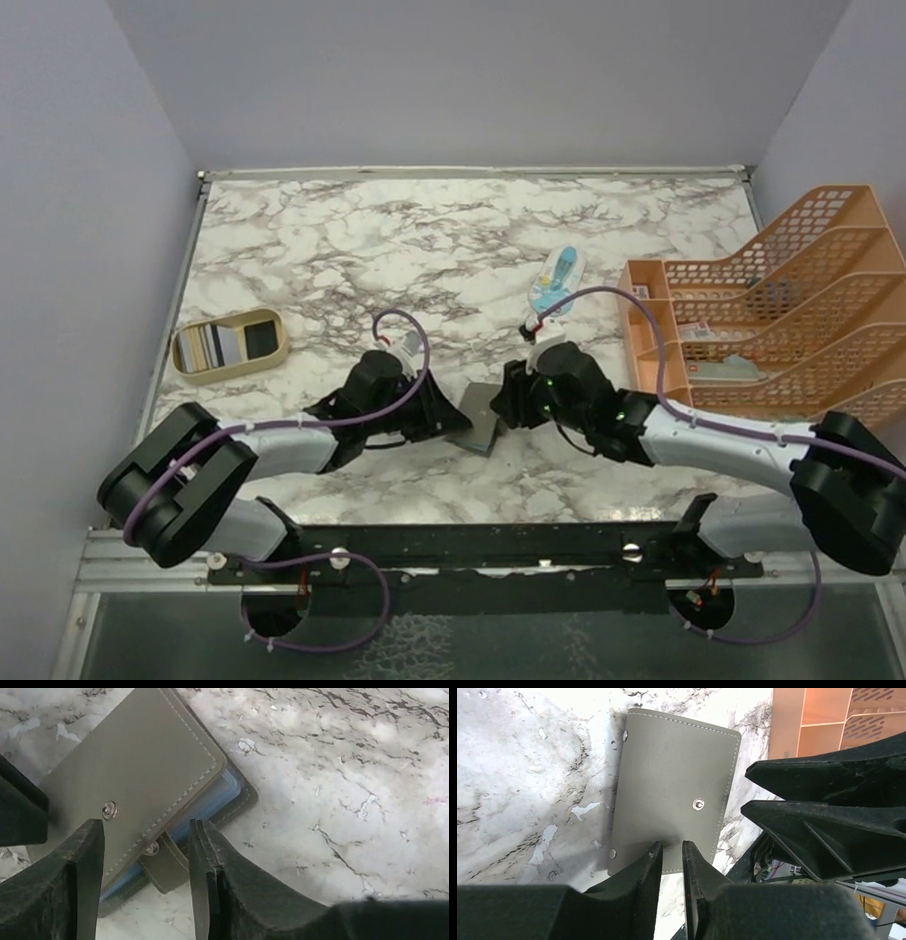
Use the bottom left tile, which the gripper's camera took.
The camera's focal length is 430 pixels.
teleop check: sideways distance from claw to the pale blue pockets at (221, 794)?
About 3.2 cm right, I think.
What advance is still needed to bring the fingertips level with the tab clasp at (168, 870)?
Close to 0.9 cm.
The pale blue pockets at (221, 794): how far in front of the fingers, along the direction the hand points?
Close to 3.6 cm.
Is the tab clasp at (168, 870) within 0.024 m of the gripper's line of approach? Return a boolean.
False
